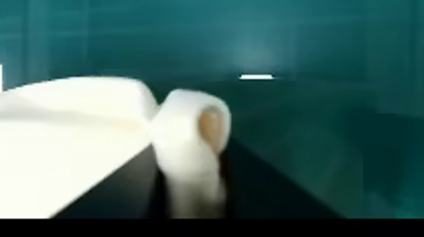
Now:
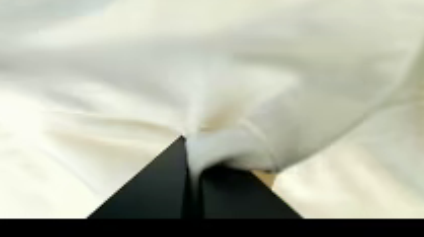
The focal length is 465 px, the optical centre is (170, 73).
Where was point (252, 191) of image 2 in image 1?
on the gripper
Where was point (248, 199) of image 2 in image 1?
on the gripper
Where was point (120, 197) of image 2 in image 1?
on the gripper
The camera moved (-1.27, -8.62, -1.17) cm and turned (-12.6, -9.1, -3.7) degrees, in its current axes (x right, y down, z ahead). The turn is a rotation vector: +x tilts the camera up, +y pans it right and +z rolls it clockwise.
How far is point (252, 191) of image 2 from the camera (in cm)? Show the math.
In image 1: it moves with the camera, so can't triangulate
Depth ≈ 12.1 cm
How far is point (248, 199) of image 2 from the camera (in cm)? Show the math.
In image 1: it moves with the camera, so can't triangulate
Depth ≈ 11.8 cm
